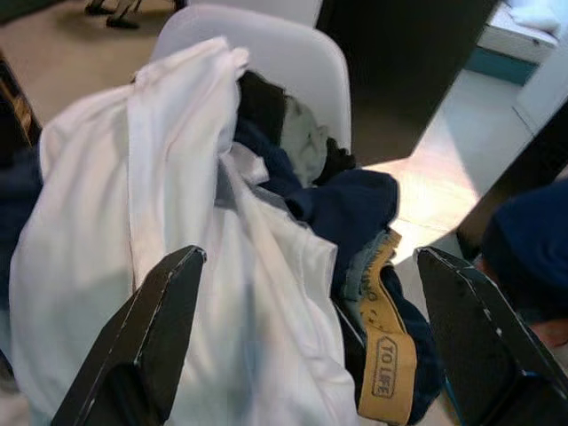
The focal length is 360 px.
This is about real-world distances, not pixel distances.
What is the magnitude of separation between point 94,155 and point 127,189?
0.039m

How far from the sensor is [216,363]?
0.189 m

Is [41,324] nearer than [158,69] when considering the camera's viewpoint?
Yes

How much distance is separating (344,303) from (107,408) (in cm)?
22.8

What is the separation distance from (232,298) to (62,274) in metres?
0.094

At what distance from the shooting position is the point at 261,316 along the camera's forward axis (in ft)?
0.691

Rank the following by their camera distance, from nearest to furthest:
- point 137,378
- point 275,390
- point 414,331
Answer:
point 137,378
point 275,390
point 414,331

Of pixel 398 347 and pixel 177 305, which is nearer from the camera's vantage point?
pixel 177 305

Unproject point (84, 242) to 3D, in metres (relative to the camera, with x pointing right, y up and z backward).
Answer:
(-0.115, -0.019, -0.200)

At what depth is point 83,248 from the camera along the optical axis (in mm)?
199

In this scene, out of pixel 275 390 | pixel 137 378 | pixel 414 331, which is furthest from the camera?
pixel 414 331

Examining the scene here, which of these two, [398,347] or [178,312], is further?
[398,347]

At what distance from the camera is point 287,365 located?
0.663 ft

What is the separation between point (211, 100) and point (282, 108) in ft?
0.339

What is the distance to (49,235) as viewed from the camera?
0.662ft

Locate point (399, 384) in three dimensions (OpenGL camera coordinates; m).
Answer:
(0.073, -0.118, -0.241)

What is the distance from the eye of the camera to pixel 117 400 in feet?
0.217

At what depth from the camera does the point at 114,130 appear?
0.242m

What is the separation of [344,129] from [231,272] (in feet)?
1.209

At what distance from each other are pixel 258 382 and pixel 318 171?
228mm

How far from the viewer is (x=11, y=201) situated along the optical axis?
232 millimetres

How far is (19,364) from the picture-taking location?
19.5 cm

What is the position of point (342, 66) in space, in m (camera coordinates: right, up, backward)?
(0.074, 0.205, -0.521)
